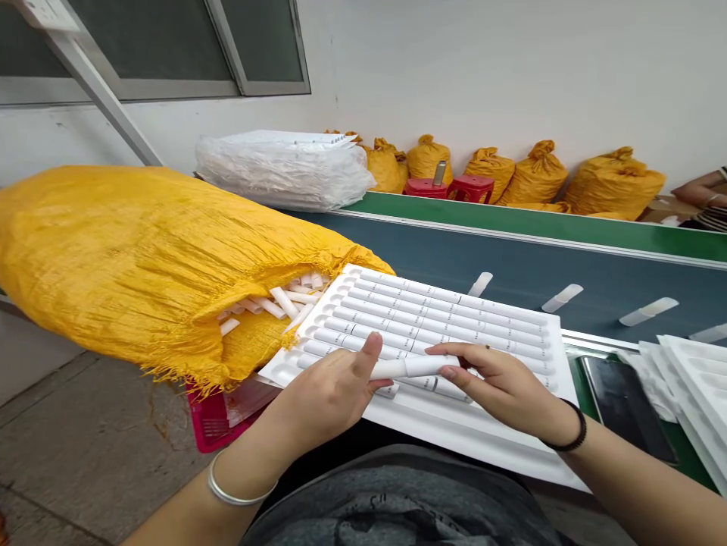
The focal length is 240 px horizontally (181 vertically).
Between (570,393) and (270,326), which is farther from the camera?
(270,326)

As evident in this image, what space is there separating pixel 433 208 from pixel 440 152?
147.7cm

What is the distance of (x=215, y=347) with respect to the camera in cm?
39.9

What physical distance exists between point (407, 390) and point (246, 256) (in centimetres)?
45.8

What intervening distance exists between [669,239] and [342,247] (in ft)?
5.973

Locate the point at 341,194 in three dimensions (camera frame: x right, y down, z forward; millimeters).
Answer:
(-72, -360, 829)

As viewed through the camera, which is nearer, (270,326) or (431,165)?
(270,326)

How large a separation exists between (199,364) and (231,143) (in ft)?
2.622

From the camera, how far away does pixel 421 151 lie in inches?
75.95

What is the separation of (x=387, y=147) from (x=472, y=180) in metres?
0.953

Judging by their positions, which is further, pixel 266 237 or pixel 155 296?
pixel 266 237

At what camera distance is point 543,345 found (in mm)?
375

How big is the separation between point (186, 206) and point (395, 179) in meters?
1.730

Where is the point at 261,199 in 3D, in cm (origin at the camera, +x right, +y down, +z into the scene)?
(-34.0, -32.8, 83.1)

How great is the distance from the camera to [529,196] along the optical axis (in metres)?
2.079

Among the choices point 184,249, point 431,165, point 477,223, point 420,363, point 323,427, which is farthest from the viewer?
point 431,165

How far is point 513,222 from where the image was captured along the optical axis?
2.649ft

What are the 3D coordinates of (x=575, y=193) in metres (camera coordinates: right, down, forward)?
(1.888, -0.935, 1.997)

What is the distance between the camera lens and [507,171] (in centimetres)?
193.0

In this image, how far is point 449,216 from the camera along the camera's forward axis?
871 mm

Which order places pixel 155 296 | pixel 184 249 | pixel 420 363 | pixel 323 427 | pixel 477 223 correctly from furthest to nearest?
pixel 477 223, pixel 184 249, pixel 155 296, pixel 420 363, pixel 323 427

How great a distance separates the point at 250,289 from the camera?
46.7 centimetres

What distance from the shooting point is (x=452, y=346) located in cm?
23.0
